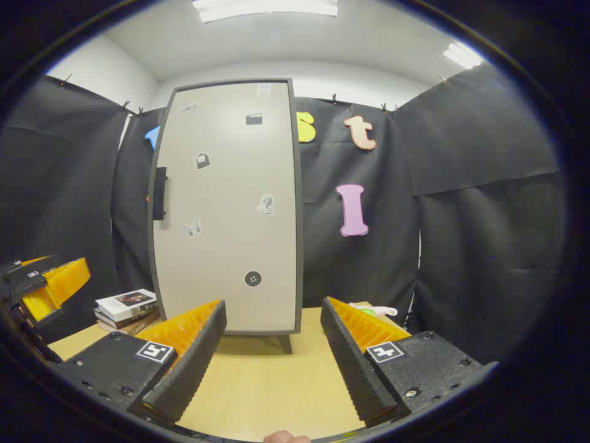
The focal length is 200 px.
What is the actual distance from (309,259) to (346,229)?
0.277 meters

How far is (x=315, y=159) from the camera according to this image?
44.33 inches

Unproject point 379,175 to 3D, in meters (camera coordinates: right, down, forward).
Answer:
(0.522, -0.319, 1.103)

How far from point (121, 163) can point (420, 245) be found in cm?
199.6

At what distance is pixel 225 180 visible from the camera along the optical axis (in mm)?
457

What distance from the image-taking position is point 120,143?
84.3 cm

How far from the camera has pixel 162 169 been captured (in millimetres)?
430

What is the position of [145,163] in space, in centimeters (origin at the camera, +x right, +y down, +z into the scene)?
(-90.0, -41.8, 90.7)

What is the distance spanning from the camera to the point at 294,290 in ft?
1.584

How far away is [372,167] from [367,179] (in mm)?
104

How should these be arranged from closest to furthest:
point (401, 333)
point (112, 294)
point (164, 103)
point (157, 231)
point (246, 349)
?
point (401, 333)
point (157, 231)
point (246, 349)
point (112, 294)
point (164, 103)

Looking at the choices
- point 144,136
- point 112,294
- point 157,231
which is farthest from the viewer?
point 144,136

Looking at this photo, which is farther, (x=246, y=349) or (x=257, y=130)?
(x=246, y=349)

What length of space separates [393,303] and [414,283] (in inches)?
8.07

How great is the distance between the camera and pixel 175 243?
439 millimetres

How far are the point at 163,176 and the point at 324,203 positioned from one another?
2.741 ft

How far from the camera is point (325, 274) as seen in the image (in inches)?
42.13

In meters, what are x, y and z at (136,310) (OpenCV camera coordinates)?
(-0.572, 0.376, 0.484)

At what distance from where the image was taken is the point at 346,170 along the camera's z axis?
1120mm

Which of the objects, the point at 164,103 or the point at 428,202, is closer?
the point at 428,202

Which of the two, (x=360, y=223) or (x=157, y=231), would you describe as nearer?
(x=157, y=231)

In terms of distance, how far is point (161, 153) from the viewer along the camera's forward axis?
43.3cm

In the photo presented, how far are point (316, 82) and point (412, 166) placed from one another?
3.245 ft
